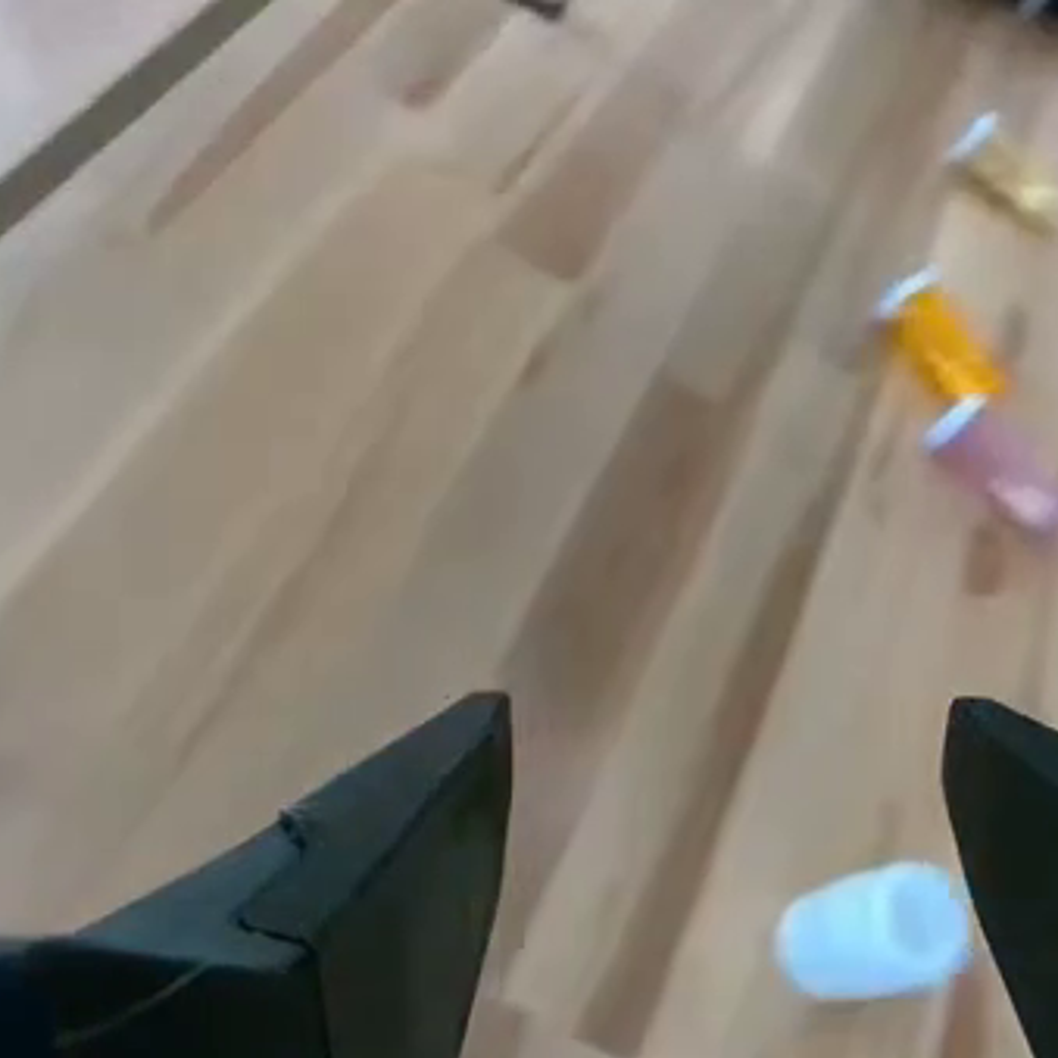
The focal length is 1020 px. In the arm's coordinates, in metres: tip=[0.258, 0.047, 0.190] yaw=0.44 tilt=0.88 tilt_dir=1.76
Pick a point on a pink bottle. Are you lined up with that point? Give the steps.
Pink bottle: pixel (972, 441)
Spot straight below the gripper: (486, 970)
Offset right in the picture ≈ 0.188 m
Offset up in the picture ≈ 0.214 m
Picture right, in the arm's axes = (cos(yaw), sin(yaw)) = (cos(0.44), sin(0.44)) = (0.905, 0.426)
Picture up, in the arm's axes = (-sin(yaw), cos(yaw)) = (-0.426, 0.905)
Move = offset right × picture right + offset up × picture up = 0.188 × (0.905, 0.426) + 0.214 × (-0.426, 0.905) = (0.079, 0.274) m
Goal = tip + move = (0.258, 0.047) + (0.079, 0.274) = (0.337, 0.321) m
Length of the move = √(0.079² + 0.274²) = 0.285 m
Lined up (within 0.02 m)? 0.285 ≥ 0.02, so no
